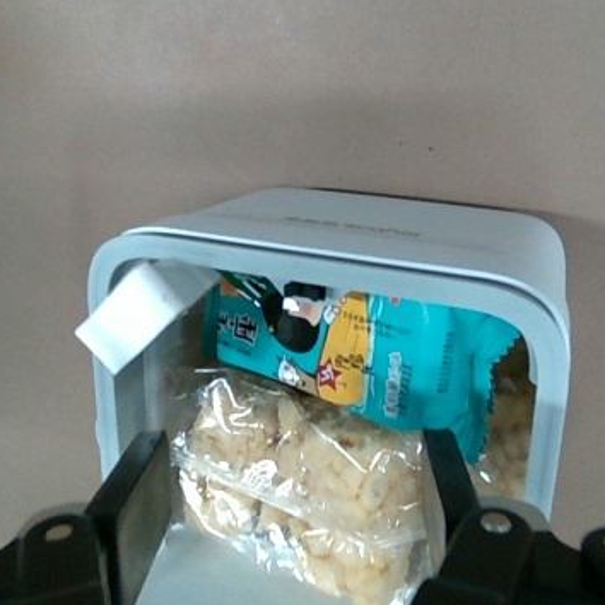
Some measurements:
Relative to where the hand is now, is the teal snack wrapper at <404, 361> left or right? right
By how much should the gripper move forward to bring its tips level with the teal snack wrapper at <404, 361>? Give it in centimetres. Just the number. 3.1
